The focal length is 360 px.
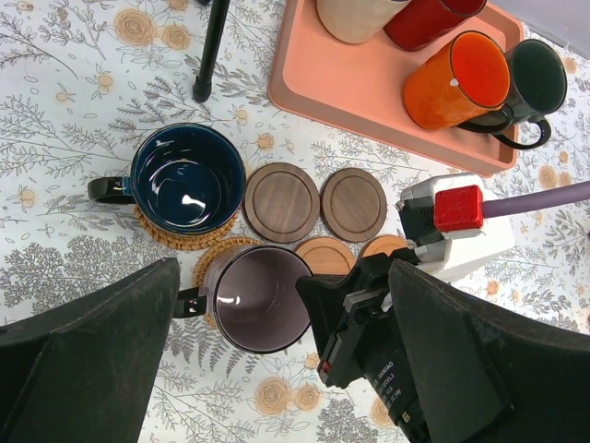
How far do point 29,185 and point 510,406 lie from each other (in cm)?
38.4

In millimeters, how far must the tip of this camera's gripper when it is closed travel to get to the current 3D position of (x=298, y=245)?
258

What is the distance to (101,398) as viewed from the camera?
0.089 metres

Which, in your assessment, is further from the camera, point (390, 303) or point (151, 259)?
point (151, 259)

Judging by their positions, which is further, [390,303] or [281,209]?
[281,209]

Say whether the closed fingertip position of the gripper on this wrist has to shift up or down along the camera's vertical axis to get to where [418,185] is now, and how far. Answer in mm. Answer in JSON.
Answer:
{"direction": "up", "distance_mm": 37}

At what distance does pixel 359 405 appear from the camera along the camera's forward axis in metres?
0.420

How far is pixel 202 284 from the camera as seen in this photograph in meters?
0.365

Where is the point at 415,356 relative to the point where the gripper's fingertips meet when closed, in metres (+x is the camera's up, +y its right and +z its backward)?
(-0.027, 0.045, 0.027)

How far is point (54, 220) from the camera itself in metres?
0.330

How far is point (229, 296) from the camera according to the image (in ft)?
1.162

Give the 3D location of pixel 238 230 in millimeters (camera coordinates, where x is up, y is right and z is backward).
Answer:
(-6, -53, -387)

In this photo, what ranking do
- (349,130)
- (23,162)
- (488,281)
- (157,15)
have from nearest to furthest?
(23,162) < (157,15) < (349,130) < (488,281)

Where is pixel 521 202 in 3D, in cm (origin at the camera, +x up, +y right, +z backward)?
(0.9, 9.5, -14.5)

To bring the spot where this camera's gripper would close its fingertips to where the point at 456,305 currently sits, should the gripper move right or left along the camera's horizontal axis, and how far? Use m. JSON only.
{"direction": "right", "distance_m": 0.046}

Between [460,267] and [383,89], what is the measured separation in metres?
0.333

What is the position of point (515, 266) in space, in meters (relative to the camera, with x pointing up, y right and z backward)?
(-0.060, 0.333, -0.523)

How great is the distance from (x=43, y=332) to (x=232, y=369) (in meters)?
0.326

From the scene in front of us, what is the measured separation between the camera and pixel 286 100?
39.9cm

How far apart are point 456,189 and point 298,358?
29.8 cm

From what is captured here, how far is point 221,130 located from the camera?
0.390 metres

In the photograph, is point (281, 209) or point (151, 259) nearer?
point (151, 259)

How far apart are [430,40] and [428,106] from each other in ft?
0.293

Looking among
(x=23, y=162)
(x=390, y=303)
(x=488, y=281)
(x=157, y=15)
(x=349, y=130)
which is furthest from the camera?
(x=488, y=281)

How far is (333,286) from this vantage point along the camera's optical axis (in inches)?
10.08

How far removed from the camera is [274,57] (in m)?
0.416

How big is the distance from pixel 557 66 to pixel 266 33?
352 mm
